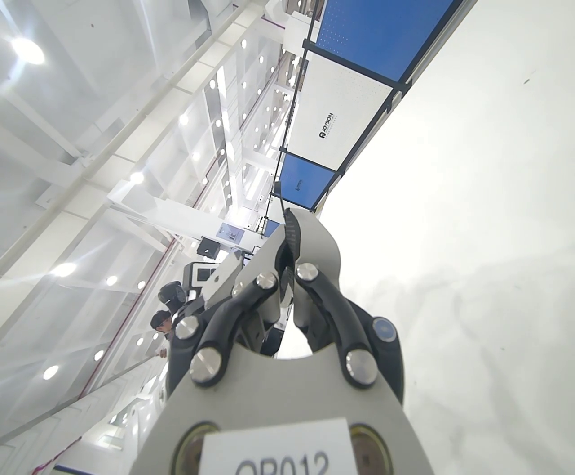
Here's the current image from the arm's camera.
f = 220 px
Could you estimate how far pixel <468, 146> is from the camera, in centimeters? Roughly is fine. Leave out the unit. 19
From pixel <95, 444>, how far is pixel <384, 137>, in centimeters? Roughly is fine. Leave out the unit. 701
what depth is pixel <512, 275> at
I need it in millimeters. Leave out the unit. 118
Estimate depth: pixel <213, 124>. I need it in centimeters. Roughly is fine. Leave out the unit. 552
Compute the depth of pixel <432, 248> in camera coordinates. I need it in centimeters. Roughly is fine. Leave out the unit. 18
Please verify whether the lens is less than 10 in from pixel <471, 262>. Yes.
